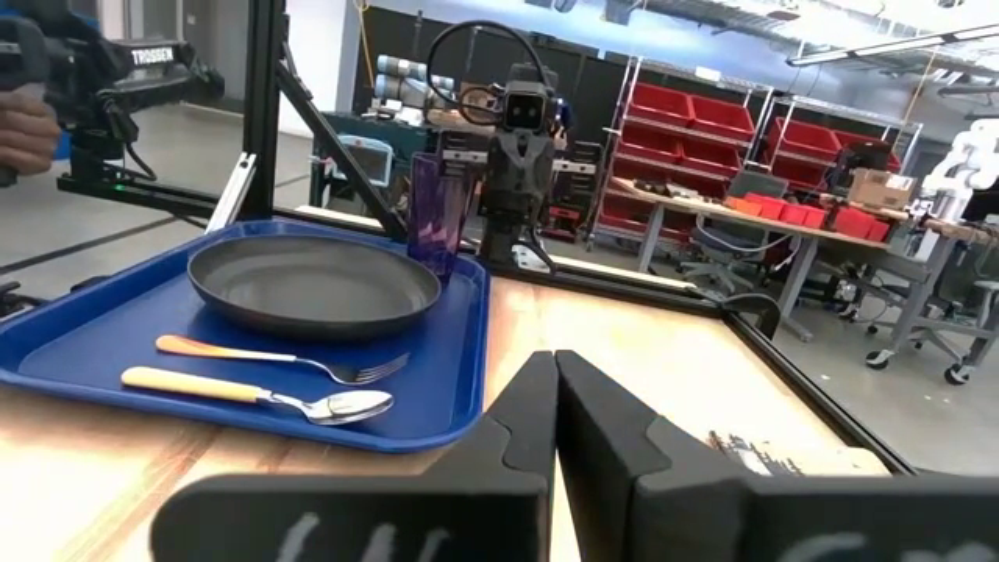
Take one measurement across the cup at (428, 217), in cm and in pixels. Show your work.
True size ≈ 7.0 cm
Endpoints: (409, 217), (463, 219)
Size in pixels = √((463 − 409)² + (219 − 217)²) = 54 px
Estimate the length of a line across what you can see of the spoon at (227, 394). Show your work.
True size ≈ 18.1 cm
Endpoints: (125, 384), (384, 411)
Size in pixels = √((384 − 125)² + (411 − 384)²) = 260 px
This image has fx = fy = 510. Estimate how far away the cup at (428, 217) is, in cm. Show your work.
Distance from the camera = focal length × true size ÷ size in pixels = 510 × 7.0 ÷ 54 = 66.1 cm
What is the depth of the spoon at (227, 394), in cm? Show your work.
Distance from the camera = focal length × true size ÷ size in pixels = 510 × 18.1 ÷ 260 = 35.5 cm
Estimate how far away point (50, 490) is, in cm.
26.1
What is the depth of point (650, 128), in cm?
378.7
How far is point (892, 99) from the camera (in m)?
4.524
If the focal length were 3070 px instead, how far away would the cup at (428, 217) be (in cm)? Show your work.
Distance from the camera = focal length × true size ÷ size in pixels = 3070 × 7.0 ÷ 54 = 398.0 cm
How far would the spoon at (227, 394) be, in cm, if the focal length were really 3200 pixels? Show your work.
Distance from the camera = focal length × true size ÷ size in pixels = 3200 × 18.1 ÷ 260 = 222.8 cm
